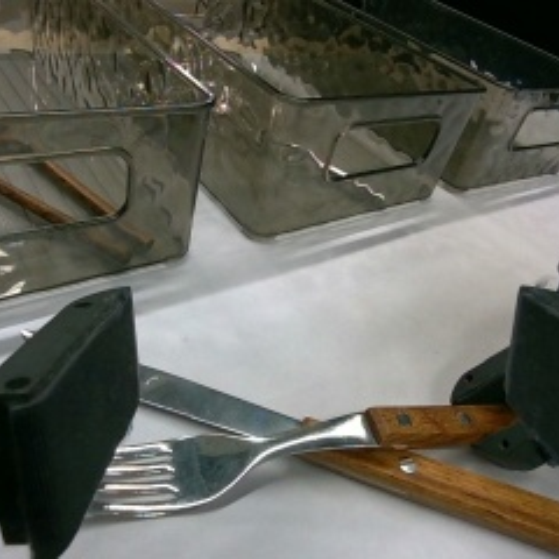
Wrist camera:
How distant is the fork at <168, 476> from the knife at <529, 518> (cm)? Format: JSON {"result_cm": 12}
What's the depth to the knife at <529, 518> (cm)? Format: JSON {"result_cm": 16}
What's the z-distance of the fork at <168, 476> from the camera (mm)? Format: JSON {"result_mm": 154}
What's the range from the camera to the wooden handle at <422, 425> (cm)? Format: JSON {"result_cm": 17}
